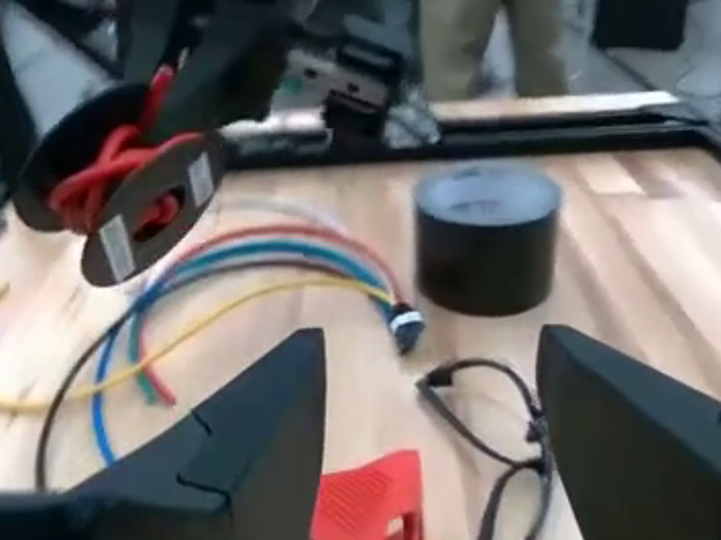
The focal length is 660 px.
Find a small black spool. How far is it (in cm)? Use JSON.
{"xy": [483, 202], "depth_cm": 45.7}
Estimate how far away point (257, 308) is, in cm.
48.8
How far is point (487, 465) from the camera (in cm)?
35.1
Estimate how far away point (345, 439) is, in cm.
37.2
